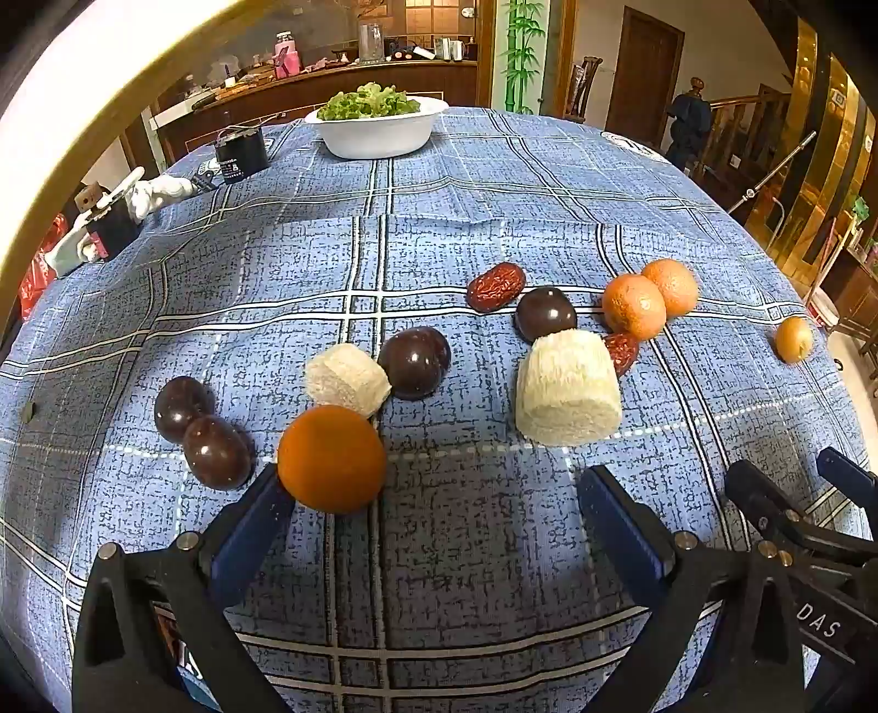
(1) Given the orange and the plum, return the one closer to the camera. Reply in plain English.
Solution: I'd say the orange.
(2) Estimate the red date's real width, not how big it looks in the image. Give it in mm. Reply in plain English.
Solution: Maybe 19 millimetres.
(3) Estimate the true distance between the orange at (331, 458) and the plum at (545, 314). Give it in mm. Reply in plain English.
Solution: Straight line: 98 millimetres.
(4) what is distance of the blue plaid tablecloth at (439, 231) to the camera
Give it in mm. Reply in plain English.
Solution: That's 187 millimetres.
